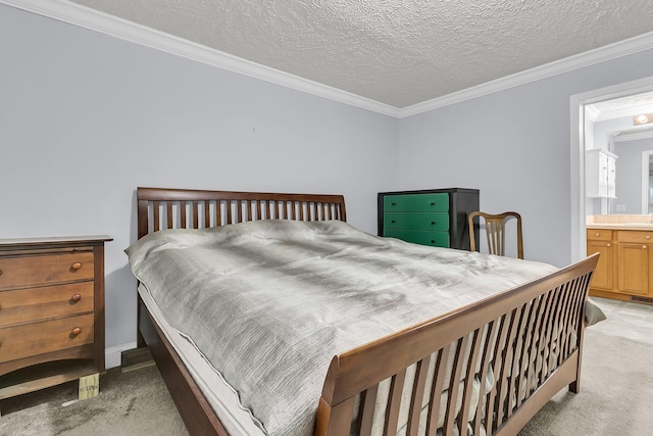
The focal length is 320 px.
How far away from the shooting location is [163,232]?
214 cm

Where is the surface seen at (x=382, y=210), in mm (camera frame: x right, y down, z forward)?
(698, -90, 4051)

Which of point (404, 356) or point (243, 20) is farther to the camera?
point (243, 20)

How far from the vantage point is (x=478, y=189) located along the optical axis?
11.9 feet

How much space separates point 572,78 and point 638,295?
8.26 ft

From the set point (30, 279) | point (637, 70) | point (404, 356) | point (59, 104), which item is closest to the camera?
point (404, 356)

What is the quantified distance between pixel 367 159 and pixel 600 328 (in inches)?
111

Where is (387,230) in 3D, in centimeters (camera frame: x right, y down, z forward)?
(75, 15, 401)

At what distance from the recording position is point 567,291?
1.47 metres

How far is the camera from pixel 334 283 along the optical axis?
134 cm

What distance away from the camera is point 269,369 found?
0.77 meters

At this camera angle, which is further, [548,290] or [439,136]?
[439,136]

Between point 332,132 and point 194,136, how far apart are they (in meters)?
1.53

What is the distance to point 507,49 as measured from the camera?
2680 millimetres

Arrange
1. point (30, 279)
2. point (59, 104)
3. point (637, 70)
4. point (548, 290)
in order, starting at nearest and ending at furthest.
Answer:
1. point (548, 290)
2. point (30, 279)
3. point (59, 104)
4. point (637, 70)

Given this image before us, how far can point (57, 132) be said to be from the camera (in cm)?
212

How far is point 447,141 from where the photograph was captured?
388 centimetres

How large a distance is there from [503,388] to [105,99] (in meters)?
2.87

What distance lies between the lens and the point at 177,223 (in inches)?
102

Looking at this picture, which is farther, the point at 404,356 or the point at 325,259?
the point at 325,259

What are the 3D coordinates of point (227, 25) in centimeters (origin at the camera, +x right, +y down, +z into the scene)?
(-71, -138, 231)

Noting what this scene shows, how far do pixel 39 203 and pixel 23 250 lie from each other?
20.9 inches

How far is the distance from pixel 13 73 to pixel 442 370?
283 centimetres
